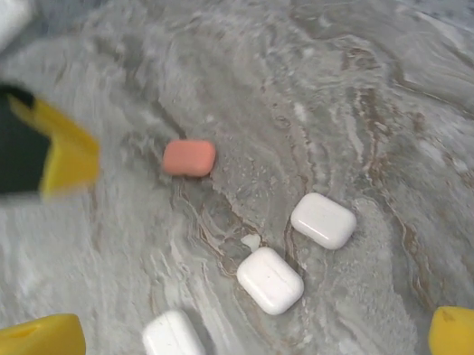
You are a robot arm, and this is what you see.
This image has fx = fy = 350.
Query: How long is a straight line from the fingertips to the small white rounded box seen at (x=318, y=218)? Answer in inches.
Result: 10.0 inches
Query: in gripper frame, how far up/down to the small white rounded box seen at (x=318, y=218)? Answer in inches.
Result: 3.7 inches down
